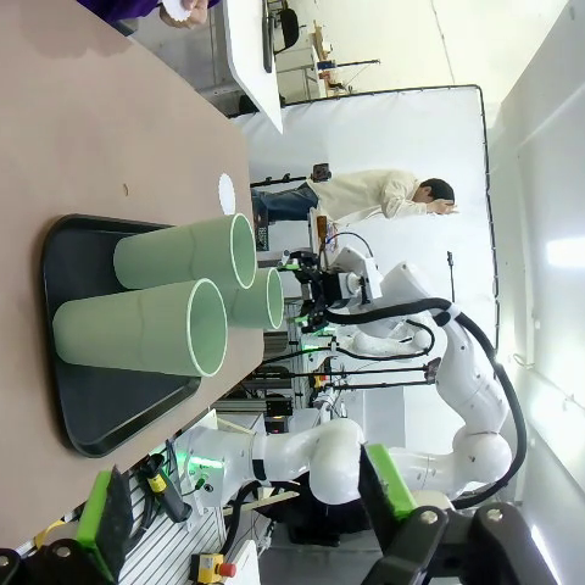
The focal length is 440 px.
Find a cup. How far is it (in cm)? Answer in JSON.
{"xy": [170, 329], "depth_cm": 35.2}
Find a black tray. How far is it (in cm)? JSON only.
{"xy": [107, 405], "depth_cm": 50.7}
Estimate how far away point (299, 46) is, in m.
3.545
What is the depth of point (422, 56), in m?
3.296
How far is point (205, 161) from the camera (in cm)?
87.3
